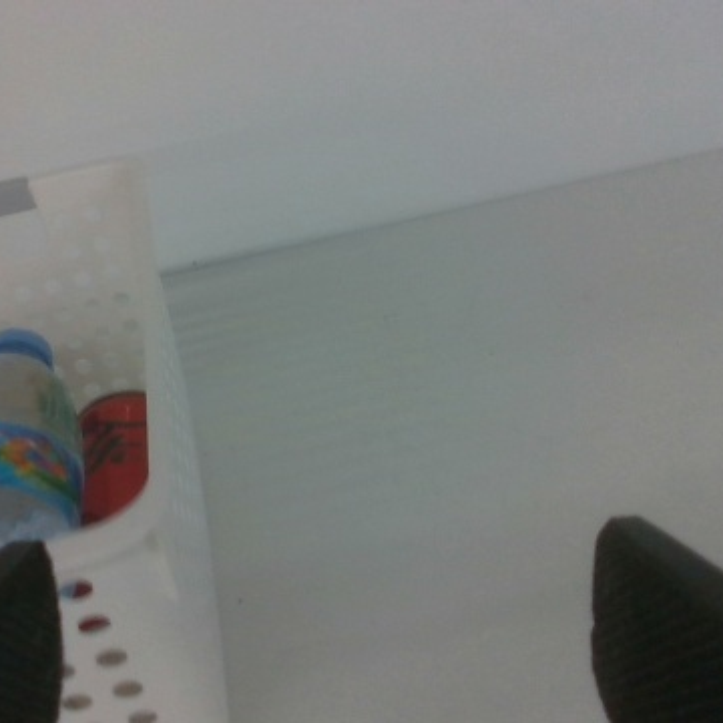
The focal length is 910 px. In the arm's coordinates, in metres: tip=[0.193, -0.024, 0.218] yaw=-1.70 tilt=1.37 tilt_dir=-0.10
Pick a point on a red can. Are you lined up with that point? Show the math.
Red can: at (117, 446)
Where the gripper would land if lowered straight down: below the image
Error right in the image ≈ -0.112 m
Error up in the image ≈ 0.244 m
Image right, in the arm's axes = (cos(yaw), sin(yaw)) = (cos(-1.70), sin(-1.70)) = (-0.129, -0.992)
Image up, in the arm's axes = (-sin(yaw), cos(yaw)) = (0.992, -0.129)
Move = error right × image right + error up × image up = -0.112 × (-0.129, -0.992) + 0.244 × (0.992, -0.129) = (0.256, 0.080) m
New position = tip + move = (0.193, -0.024) + (0.256, 0.080) = (0.449, 0.056) m
Length of the move = √(0.256² + 0.080²) = 0.268 m
Lined up (within 0.02 m)? 0.268 ≥ 0.02, so no
